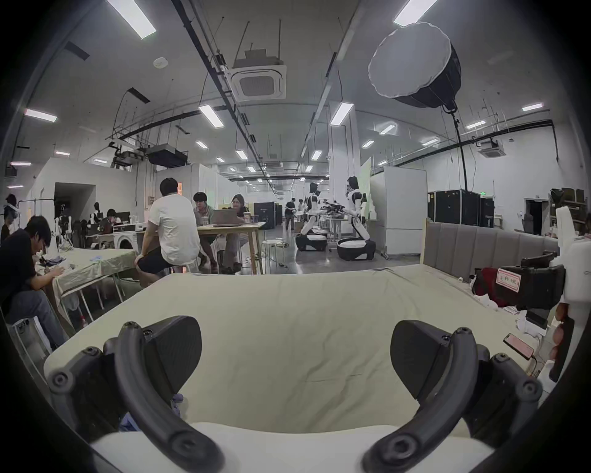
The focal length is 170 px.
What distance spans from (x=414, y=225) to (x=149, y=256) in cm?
407.4

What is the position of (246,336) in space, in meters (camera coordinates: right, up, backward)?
(-0.168, -0.336, -0.517)

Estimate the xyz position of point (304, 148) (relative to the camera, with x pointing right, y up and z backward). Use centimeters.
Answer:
(37.0, 396.1, -721.2)

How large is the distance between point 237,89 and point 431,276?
12.585ft

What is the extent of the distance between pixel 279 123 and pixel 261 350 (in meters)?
7.89

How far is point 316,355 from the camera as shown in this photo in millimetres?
434

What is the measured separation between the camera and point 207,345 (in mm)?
447

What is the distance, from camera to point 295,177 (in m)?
7.58

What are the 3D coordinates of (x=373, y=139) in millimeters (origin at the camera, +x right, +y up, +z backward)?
(3465, 4361, -6615)

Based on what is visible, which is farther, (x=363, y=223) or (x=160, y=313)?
(x=363, y=223)

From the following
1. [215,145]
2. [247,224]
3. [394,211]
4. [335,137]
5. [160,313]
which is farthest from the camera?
[215,145]

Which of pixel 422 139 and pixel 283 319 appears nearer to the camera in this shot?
pixel 283 319

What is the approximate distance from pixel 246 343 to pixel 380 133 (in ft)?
27.68

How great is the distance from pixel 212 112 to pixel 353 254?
4.42 metres

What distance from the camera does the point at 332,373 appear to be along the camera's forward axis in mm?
361

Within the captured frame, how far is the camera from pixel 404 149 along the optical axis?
6908 millimetres

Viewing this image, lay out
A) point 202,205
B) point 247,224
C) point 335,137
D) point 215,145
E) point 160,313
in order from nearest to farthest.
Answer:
point 160,313 < point 247,224 < point 202,205 < point 335,137 < point 215,145

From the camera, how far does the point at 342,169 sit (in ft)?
18.79

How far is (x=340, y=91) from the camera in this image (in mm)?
4359

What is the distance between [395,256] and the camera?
10.036 ft

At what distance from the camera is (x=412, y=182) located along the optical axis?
2.82 meters

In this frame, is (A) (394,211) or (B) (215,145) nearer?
(A) (394,211)

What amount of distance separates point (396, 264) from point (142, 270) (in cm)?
344.4
